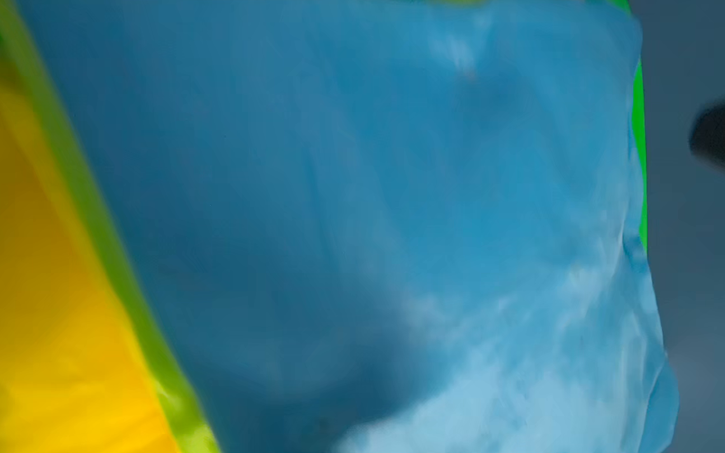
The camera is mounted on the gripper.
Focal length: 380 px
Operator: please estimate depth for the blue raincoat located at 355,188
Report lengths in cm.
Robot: 9.7 cm
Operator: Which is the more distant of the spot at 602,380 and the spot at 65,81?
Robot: the spot at 602,380
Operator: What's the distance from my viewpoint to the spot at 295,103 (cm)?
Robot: 9.2 cm
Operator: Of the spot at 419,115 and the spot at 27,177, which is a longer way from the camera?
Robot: the spot at 27,177
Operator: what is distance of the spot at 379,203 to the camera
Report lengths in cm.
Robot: 9.9 cm
